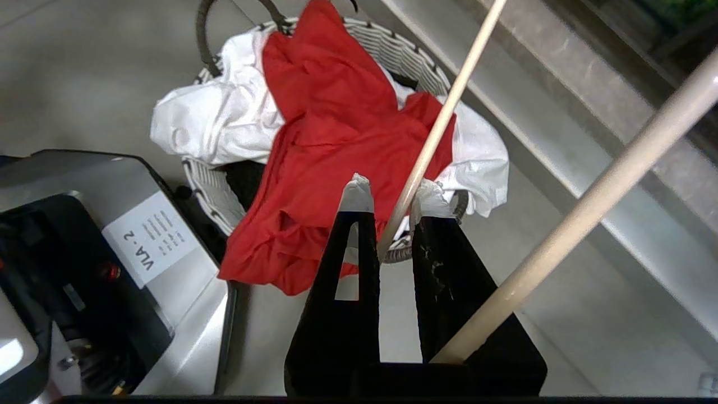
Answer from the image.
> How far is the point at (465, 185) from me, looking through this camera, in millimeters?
About 421 millimeters from the camera.
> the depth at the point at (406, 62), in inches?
That's 21.0 inches.
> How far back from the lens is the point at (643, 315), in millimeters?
It's about 788 millimeters away.
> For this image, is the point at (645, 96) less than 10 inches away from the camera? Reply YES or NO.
NO
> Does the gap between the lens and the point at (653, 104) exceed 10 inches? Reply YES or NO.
YES
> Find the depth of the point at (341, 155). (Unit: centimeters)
It's about 38.6 centimeters away.
